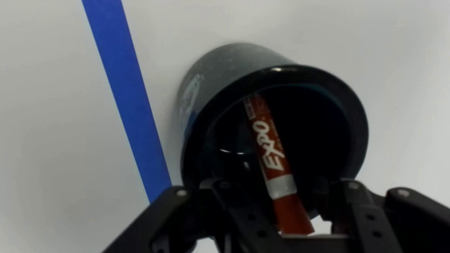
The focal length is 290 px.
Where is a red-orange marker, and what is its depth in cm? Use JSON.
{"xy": [267, 141], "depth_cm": 17.3}
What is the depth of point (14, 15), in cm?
17.7
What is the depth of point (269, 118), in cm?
17.9
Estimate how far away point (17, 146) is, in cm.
21.5
